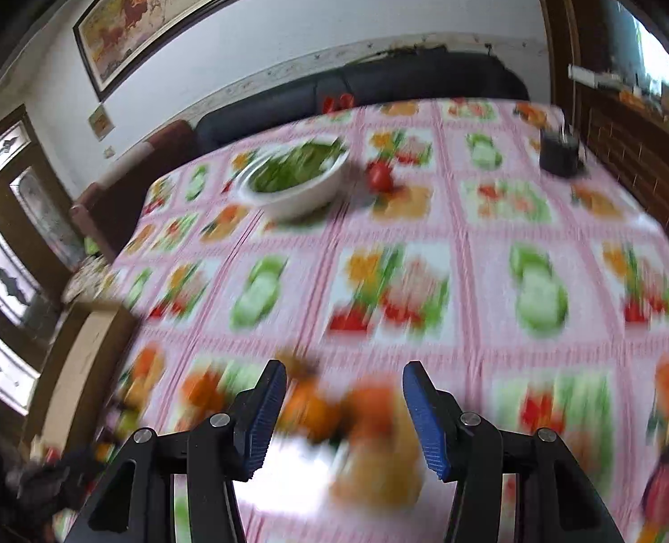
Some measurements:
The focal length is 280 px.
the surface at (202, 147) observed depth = 143.4 centimeters.
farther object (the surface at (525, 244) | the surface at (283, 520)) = The surface at (525, 244).
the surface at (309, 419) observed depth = 13.8 centimeters.
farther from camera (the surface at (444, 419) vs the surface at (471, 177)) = The surface at (471, 177).
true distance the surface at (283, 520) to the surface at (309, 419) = 7.5 centimeters.
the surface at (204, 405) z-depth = 16.5 centimeters.
